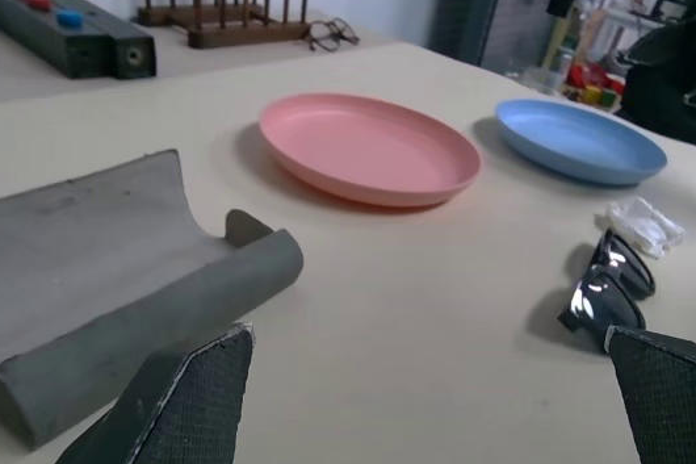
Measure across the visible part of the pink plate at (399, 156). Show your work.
Actual size ≈ 18.3 cm
Endpoints: (262, 129), (477, 172)
Size in the image = √((477 − 262)² + (172 − 129)²) = 219 px
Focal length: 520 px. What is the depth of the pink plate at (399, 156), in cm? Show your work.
Depth = focal length × actual size / size in the image = 520 × 18.3 / 219 = 43.5 cm
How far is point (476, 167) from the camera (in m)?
0.429
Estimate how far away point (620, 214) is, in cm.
42.7
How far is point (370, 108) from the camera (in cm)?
50.8
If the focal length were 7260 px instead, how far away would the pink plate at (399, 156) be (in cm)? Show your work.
Depth = focal length × actual size / size in the image = 7260 × 18.3 / 219 = 606.7 cm
